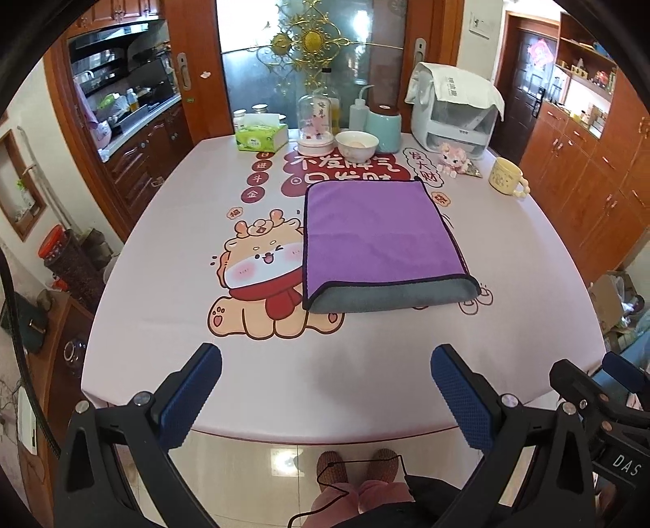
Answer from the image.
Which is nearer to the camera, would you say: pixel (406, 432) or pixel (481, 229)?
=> pixel (406, 432)
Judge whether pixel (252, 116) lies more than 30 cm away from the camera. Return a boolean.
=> true
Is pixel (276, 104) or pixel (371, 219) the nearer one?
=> pixel (371, 219)
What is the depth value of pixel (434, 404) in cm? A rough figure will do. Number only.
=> 28
